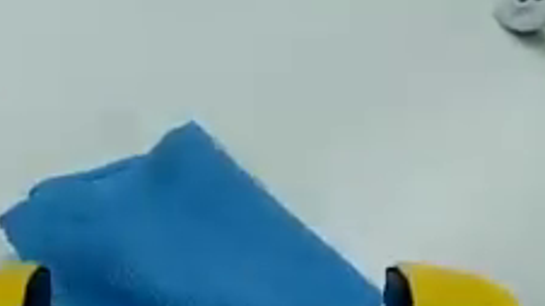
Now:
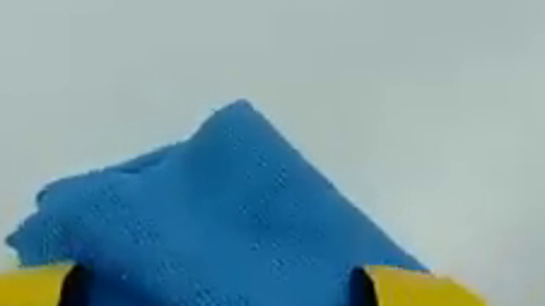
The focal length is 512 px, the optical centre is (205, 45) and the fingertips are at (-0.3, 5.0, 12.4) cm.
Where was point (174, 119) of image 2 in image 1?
[142, 132]
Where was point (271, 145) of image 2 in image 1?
[217, 162]
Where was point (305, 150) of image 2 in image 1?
[248, 167]
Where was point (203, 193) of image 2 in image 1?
[162, 200]
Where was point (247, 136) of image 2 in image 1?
[197, 153]
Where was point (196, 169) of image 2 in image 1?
[155, 179]
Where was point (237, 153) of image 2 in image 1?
[189, 167]
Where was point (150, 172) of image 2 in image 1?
[116, 179]
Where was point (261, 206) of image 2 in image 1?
[212, 212]
